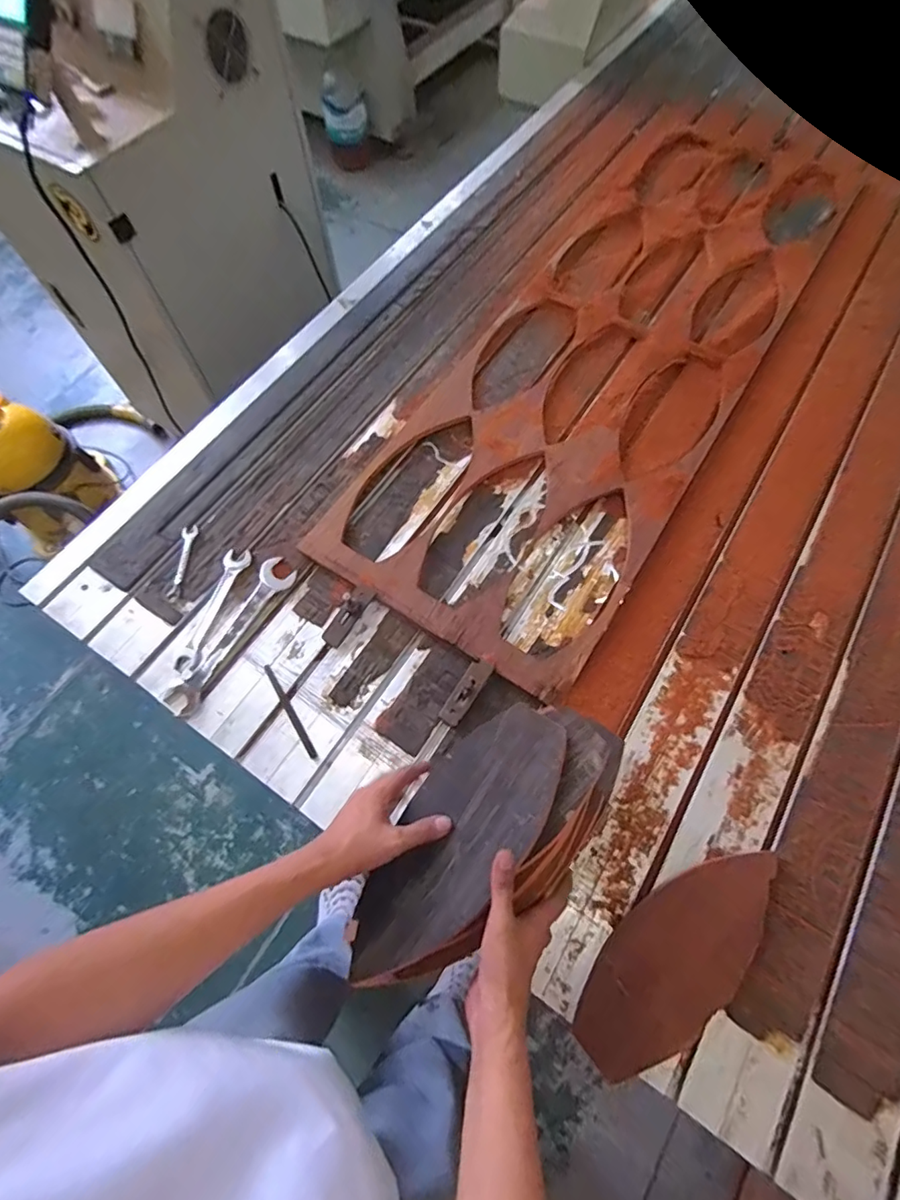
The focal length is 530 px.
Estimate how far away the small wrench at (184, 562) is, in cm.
80.3
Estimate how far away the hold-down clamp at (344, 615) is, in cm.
74.3
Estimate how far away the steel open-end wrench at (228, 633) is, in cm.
75.0
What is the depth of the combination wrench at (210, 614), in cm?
76.9
